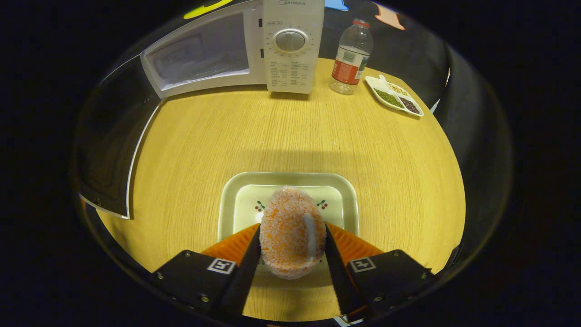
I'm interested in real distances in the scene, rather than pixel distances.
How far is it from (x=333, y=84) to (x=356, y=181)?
9.09 inches

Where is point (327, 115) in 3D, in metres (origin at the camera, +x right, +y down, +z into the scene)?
(0.062, -0.099, 0.228)

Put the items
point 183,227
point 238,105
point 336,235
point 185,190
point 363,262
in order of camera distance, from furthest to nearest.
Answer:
point 238,105 > point 185,190 > point 183,227 > point 336,235 > point 363,262

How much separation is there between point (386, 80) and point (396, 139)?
302mm

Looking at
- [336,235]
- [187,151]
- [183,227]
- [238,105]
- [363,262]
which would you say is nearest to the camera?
[363,262]

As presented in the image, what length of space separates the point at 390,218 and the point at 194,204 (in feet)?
0.872

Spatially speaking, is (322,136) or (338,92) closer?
(322,136)

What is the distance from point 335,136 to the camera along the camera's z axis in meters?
0.208

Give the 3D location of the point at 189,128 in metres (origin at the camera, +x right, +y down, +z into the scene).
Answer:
(-0.192, -0.082, 0.217)

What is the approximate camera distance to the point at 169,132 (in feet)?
0.706

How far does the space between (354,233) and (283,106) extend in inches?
9.59

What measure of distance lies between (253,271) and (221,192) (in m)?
0.118

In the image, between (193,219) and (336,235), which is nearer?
(336,235)

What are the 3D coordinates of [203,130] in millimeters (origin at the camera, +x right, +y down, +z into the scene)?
(-153, -73, 215)

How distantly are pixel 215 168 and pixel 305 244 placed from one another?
0.158 metres

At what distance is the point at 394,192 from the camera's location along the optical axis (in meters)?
0.166

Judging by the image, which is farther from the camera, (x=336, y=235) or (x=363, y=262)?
(x=336, y=235)

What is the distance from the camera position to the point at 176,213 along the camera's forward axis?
153 mm

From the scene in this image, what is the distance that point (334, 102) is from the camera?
244mm

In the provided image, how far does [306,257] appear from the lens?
99 millimetres

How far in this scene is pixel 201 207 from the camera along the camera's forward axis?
160 millimetres

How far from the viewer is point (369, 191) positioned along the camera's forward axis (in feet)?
0.554

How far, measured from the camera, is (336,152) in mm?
195
